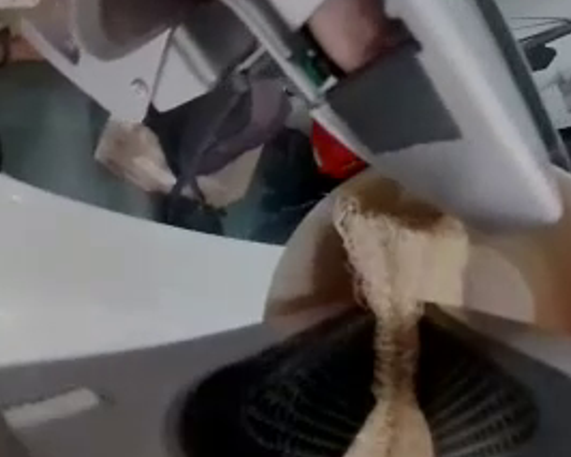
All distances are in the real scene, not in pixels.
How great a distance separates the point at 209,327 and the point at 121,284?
0.334 ft

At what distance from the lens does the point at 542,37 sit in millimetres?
557

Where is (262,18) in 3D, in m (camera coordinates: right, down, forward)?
(-0.007, -0.043, 0.061)

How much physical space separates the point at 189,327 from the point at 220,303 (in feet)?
0.140

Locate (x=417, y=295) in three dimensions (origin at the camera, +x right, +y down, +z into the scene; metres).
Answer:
(0.041, 0.023, 0.101)

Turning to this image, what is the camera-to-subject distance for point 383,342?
10.9cm

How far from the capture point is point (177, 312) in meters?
0.362

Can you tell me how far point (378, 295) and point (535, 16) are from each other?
1.163 m

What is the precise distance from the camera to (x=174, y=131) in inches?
28.28

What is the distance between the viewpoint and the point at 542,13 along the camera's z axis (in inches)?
25.58

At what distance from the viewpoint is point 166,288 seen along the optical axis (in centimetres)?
36.1

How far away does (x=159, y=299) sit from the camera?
0.355 meters

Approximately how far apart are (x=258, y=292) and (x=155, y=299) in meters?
0.121

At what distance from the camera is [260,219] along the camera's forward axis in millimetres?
1244

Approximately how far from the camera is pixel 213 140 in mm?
628

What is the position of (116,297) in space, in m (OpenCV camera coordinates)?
(-0.164, 0.070, 0.330)
